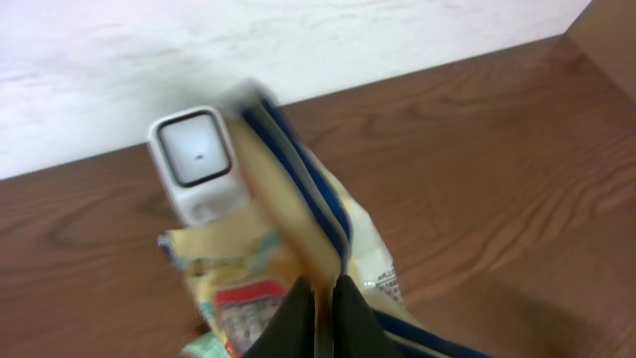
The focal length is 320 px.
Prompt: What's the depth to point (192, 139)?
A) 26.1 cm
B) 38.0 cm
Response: B) 38.0 cm

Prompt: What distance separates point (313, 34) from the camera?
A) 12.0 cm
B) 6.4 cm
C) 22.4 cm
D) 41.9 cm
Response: D) 41.9 cm

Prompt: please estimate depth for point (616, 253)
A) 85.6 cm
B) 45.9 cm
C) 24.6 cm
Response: B) 45.9 cm

